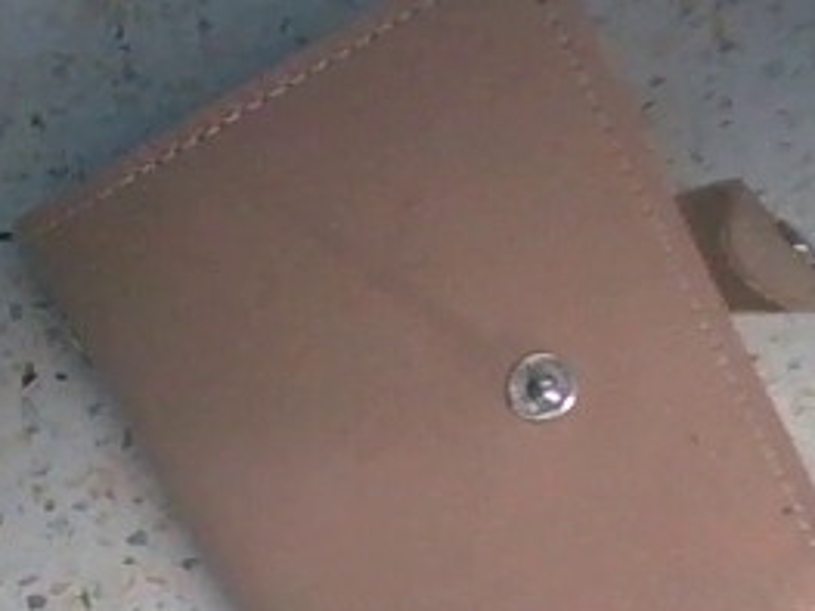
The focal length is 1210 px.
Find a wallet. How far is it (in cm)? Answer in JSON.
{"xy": [401, 308], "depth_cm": 15.8}
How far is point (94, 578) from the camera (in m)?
0.173
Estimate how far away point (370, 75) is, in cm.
15.0
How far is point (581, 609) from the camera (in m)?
0.164
